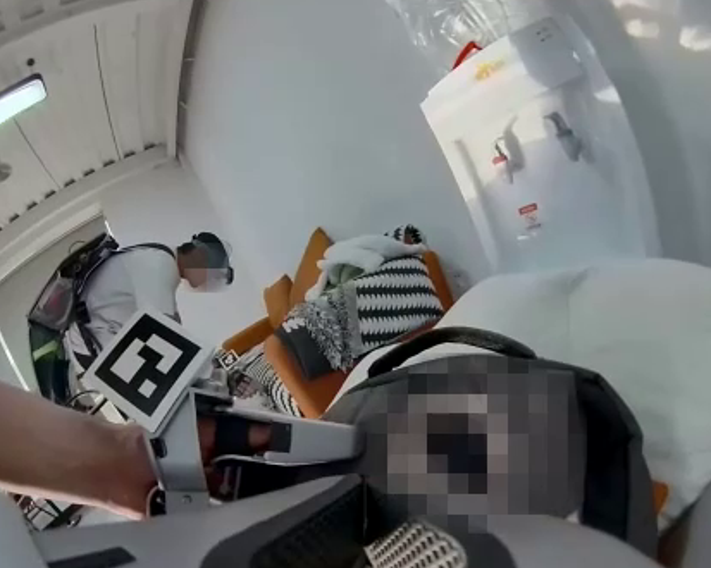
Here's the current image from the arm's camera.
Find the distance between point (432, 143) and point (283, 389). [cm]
approx. 89.5 cm
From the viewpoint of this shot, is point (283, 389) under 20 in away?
nope
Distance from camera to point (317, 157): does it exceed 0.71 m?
yep
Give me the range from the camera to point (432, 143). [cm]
approx. 77.6 cm
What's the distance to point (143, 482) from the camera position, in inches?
approx. 4.1 in
